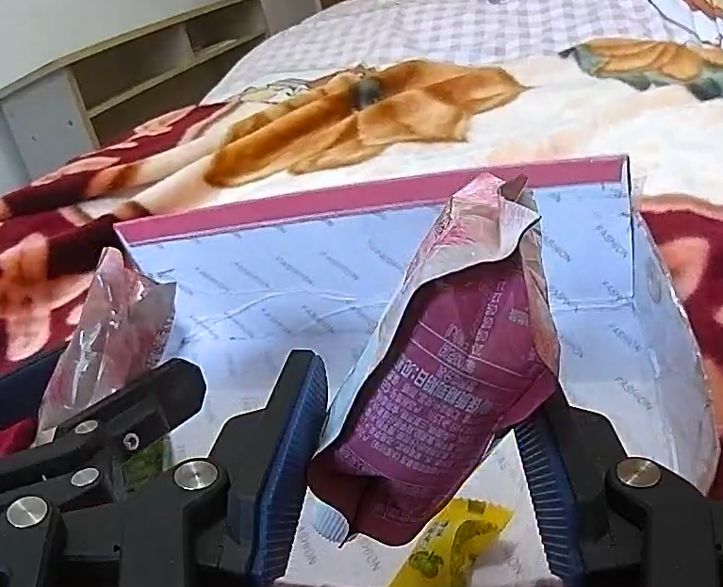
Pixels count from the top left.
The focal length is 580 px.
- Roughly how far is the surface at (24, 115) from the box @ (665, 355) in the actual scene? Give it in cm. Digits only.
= 167.7
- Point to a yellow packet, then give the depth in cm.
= (448, 539), 18.3 centimeters
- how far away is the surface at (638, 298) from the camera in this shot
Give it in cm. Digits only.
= 24.8
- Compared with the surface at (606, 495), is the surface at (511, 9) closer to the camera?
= No.
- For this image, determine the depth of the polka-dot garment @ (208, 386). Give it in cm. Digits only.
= Not visible.
